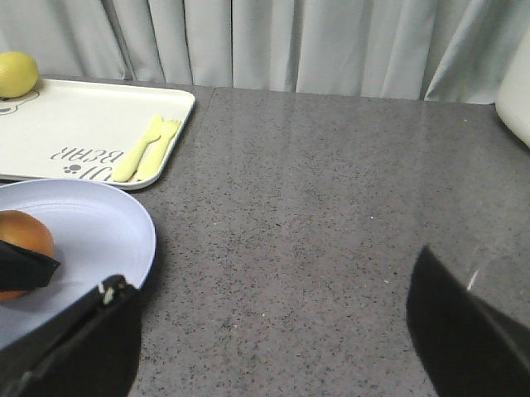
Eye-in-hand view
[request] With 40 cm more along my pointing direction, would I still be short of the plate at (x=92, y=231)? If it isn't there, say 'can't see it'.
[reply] No
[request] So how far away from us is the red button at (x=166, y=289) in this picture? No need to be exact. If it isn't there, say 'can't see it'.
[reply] can't see it
